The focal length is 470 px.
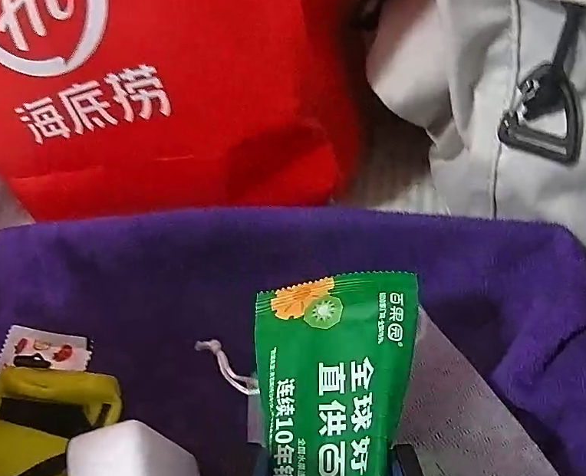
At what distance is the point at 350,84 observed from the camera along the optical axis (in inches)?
8.79

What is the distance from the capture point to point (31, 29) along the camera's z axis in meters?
0.180

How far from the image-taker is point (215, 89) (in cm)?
19.5

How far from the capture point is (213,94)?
0.196 m

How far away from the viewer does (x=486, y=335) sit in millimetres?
164

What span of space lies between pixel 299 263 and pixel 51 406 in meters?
0.126

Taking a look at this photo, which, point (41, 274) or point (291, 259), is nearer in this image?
point (291, 259)

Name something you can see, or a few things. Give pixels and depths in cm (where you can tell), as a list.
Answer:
- white mesh drawstring pouch (479, 445)
- grey backpack (532, 31): 15.3 cm

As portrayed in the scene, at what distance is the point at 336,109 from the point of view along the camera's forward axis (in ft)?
0.701

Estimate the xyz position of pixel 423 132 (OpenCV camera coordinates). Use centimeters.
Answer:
(7.6, -6.5, 27.2)

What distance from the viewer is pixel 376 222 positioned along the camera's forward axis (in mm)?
191

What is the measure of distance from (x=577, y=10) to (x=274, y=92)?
12.3cm

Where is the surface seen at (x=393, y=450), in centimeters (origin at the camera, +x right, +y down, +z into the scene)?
(2.4, 5.1, 10.4)

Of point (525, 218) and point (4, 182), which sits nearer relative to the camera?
point (525, 218)

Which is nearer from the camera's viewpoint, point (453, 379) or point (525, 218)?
point (453, 379)

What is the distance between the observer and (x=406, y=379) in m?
0.117

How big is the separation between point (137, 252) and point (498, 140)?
0.173 m

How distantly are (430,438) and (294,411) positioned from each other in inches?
1.77
